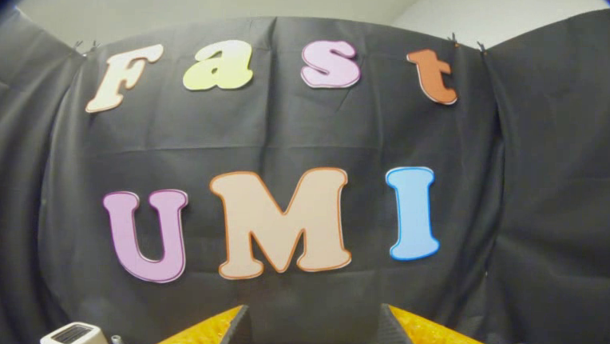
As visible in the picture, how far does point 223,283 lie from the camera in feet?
2.02

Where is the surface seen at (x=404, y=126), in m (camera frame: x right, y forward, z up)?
(0.314, 0.788, 0.176)

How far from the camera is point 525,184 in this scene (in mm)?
689

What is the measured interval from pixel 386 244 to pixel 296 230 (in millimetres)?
265

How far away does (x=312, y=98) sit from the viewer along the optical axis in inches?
30.18

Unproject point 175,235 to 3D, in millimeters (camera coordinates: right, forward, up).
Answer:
(-353, 626, -184)

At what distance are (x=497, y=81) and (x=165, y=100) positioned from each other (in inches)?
50.47

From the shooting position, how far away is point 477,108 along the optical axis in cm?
85.5

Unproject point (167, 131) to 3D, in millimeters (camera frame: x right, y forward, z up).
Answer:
(-403, 688, 147)

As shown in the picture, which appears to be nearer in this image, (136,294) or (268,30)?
(136,294)

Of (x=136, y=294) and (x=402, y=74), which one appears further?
(x=402, y=74)

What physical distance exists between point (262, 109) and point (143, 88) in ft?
1.43

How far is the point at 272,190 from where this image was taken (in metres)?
0.68

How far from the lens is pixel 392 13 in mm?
1836

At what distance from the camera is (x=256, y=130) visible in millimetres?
715

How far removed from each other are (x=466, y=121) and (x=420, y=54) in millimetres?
357

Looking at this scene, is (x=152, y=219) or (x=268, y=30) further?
(x=268, y=30)

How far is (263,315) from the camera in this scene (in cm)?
60.7

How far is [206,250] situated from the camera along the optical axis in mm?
628

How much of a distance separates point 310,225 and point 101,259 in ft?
2.20

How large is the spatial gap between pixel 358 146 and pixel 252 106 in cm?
33.6
